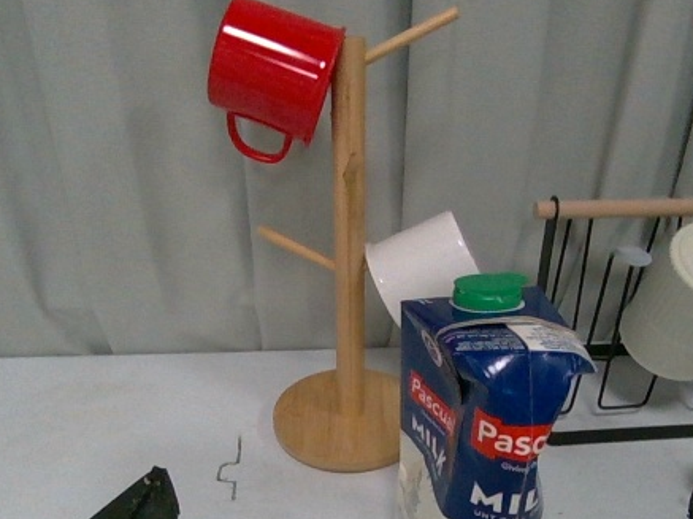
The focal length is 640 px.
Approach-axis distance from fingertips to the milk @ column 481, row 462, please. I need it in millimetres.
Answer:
120
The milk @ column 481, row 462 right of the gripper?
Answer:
Yep
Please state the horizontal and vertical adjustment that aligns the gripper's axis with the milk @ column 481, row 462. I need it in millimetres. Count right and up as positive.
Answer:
(39, -99)
